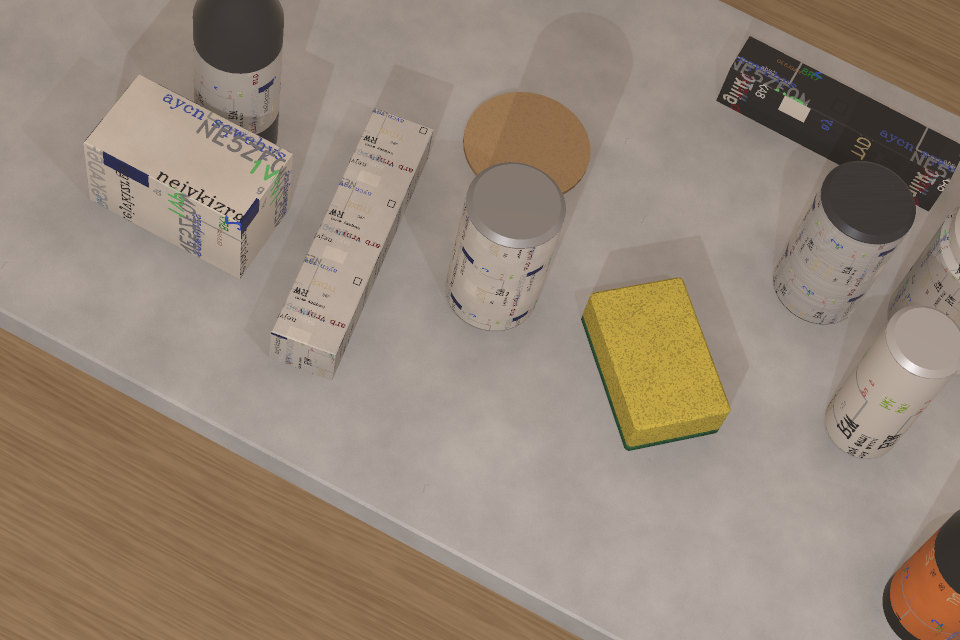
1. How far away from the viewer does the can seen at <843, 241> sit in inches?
45.0 in
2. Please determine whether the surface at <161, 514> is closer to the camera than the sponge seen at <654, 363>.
Nope
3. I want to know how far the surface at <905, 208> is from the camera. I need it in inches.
45.2 in
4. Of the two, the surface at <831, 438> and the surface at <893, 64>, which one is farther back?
The surface at <893, 64>
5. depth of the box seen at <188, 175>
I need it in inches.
44.9 in
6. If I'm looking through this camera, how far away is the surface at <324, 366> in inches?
45.3 in
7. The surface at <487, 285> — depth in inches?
45.0 in
